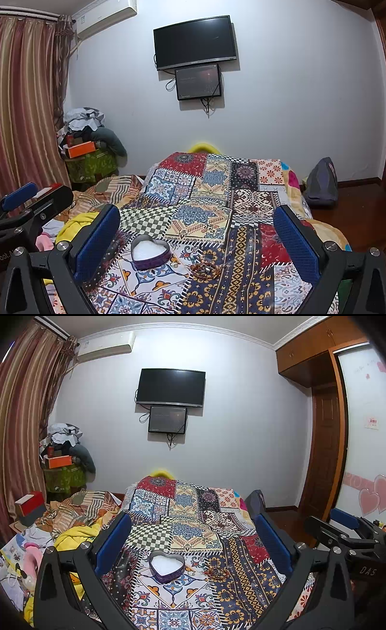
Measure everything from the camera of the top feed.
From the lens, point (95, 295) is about 0.270 m away.
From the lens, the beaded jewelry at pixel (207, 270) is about 0.359 m away.
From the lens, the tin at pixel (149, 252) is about 0.399 m away.
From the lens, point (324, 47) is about 1.123 m away.
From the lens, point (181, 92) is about 1.540 m away.
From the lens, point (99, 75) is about 1.748 m away.
